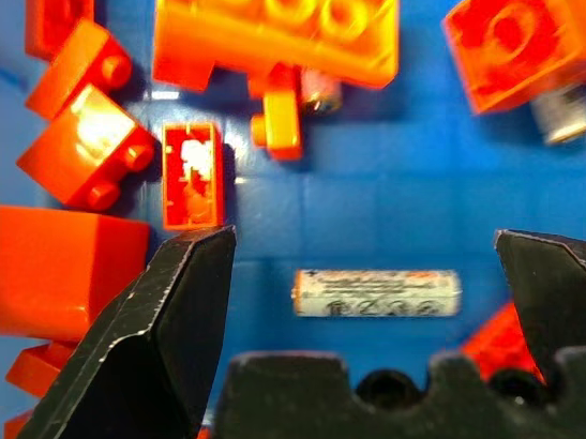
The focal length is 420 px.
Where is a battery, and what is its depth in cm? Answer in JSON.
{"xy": [322, 292], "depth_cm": 11.6}
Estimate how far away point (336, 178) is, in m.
0.129
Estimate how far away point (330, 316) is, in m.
0.122
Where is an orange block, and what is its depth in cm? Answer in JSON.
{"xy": [68, 261], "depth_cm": 9.4}
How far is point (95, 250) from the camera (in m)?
0.096
